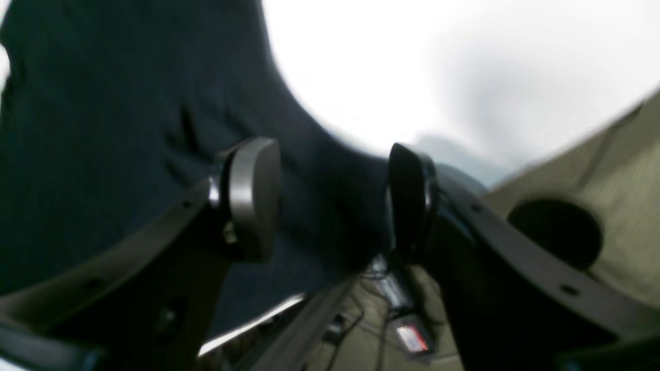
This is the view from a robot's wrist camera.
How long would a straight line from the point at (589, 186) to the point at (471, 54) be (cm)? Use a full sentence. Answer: The actual distance between the point at (589, 186) and the point at (471, 54) is close to 80.4 cm.
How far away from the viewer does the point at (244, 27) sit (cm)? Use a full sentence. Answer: The camera is separated from the point at (244, 27) by 17.3 cm.
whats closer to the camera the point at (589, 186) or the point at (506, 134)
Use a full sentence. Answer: Comparing the point at (589, 186) and the point at (506, 134), the smaller distance from the camera belongs to the point at (506, 134).
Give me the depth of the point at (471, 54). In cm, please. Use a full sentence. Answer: The depth of the point at (471, 54) is 13.5 cm.
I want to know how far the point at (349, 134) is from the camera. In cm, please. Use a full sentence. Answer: From the viewpoint of this photo, the point at (349, 134) is 16.2 cm away.
